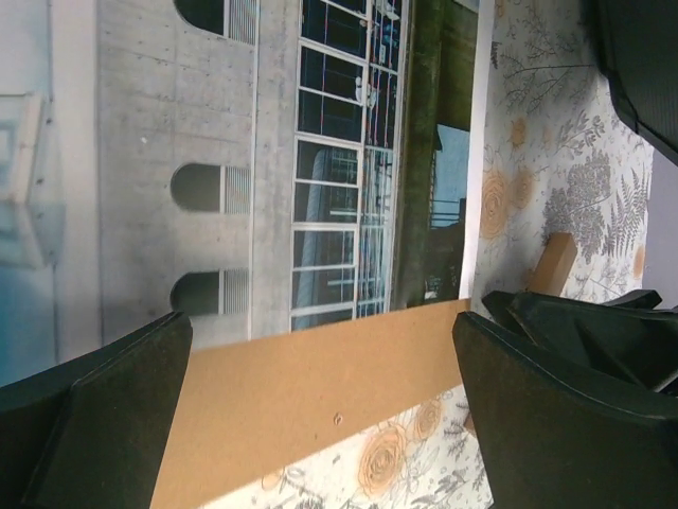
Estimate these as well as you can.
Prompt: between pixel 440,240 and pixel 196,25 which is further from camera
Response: Pixel 440,240

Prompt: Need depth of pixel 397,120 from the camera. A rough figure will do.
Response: 9 inches

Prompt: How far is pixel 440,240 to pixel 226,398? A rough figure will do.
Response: 6 inches

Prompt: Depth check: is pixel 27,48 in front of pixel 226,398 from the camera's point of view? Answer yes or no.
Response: Yes

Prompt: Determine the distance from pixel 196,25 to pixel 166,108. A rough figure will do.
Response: 1 inch

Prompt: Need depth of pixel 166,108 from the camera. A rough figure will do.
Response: 6 inches

